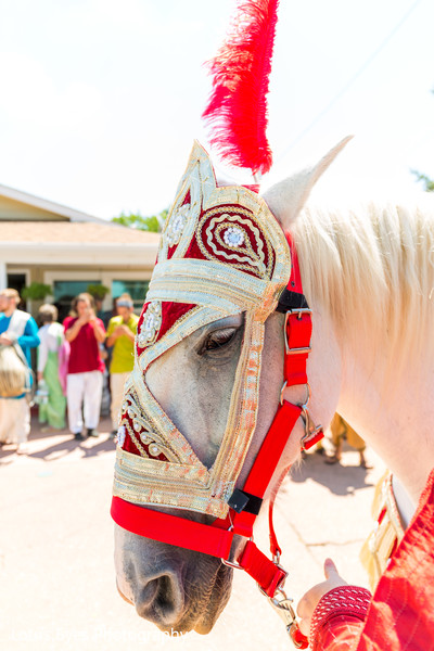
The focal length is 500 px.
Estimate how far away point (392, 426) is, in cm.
69.4
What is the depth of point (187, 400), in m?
0.611
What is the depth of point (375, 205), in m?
0.683
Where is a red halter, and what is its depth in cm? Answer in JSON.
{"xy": [254, 482], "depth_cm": 62.2}
